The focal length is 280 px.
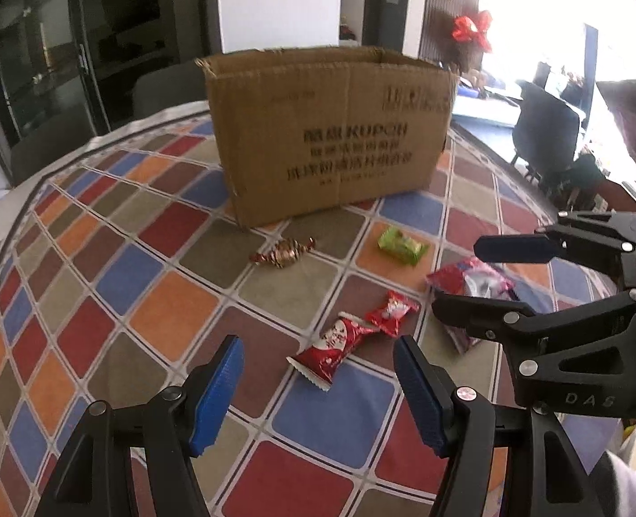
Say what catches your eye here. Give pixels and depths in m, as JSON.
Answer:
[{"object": "red wrapper", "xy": [331, 350], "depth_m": 0.174}]

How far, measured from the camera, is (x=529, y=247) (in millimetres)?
129

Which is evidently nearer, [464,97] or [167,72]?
[167,72]

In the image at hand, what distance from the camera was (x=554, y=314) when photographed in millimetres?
77

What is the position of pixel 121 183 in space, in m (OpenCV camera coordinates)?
(-0.304, -0.119, 0.339)

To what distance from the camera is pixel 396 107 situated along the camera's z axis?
8.32 inches

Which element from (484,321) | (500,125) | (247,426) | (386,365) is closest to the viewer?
(484,321)

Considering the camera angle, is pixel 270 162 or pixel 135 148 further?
pixel 135 148

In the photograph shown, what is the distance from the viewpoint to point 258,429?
0.508 feet

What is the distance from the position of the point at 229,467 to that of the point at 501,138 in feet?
10.780

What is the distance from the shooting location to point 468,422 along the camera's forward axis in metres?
0.058

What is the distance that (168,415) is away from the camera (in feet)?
0.203

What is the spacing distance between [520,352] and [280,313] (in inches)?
6.71

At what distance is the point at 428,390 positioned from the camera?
7.6cm

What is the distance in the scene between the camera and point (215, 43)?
95.8 centimetres

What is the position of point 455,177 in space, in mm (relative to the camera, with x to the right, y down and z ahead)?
(196, -117, 348)

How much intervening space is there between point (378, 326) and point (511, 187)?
0.348 metres

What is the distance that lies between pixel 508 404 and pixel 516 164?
2552 mm
